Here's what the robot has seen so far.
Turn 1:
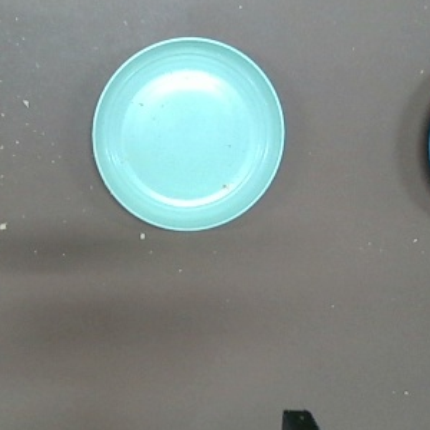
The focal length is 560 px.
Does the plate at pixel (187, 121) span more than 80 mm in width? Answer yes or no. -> yes
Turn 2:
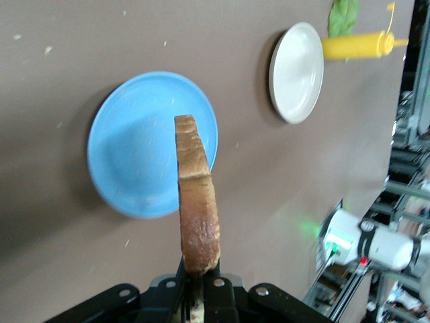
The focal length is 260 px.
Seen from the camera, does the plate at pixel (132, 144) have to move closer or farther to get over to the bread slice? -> closer
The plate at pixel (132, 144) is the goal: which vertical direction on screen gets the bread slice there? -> up
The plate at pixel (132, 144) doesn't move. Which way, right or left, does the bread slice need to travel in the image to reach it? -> left
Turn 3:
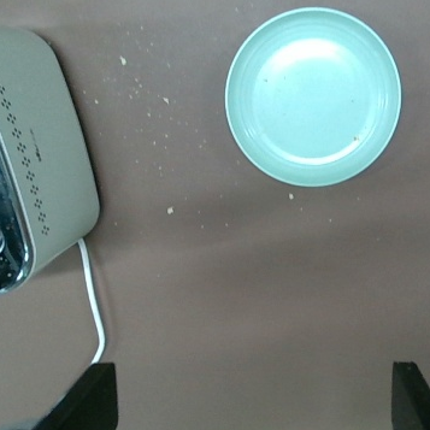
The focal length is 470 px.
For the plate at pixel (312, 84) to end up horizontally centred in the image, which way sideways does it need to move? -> left
